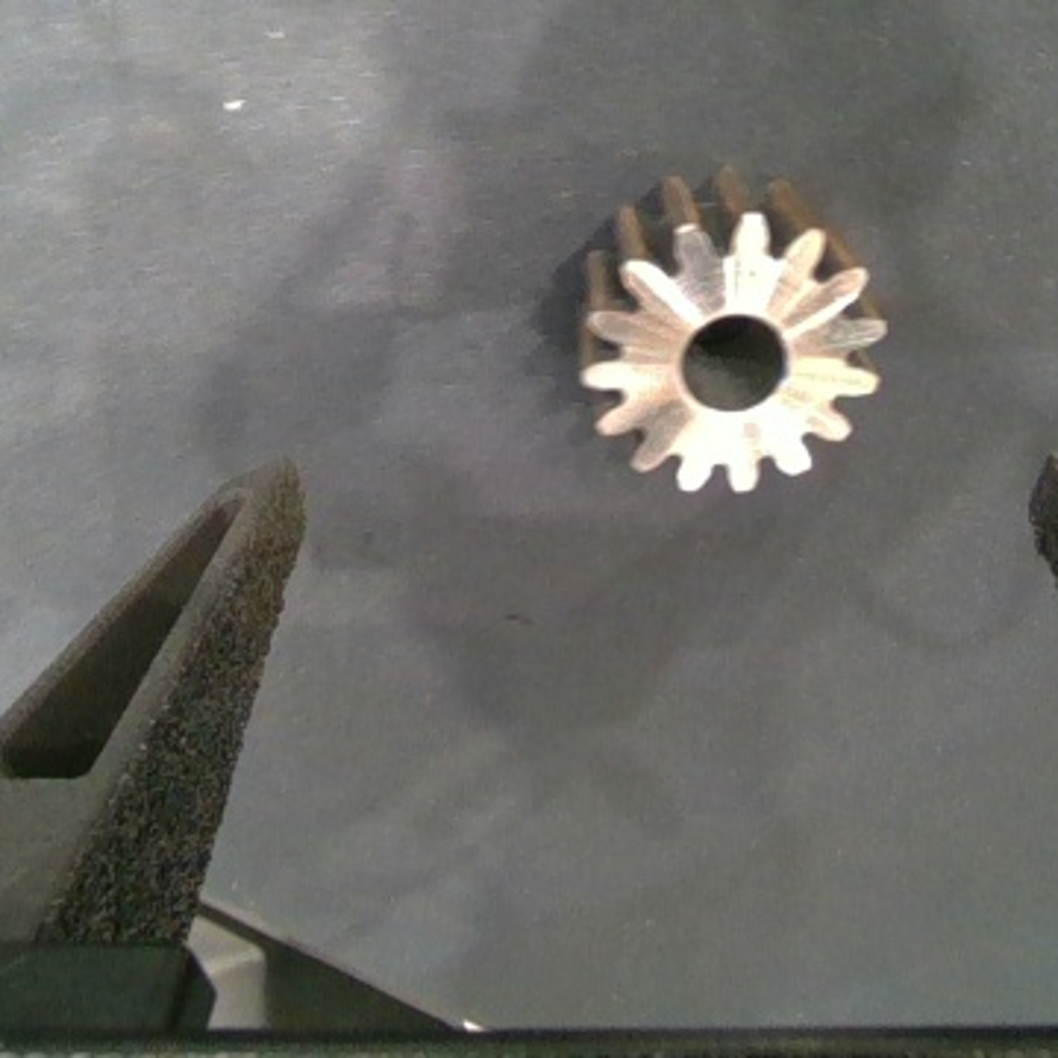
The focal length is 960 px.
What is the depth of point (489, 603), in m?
0.191
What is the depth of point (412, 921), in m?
0.252
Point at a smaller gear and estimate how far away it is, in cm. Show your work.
Position in the image: (739, 336)
Edge pixels: (608, 434), (827, 239)
Apparent span = sqrt((827 - 608)^2 + (434 - 239)^2) = 293 px
Real span: about 4.1 cm
Depth = focal length * real span / apparent span = 960 * 4.1 / 293 = 13.4 cm
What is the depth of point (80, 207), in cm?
14.6
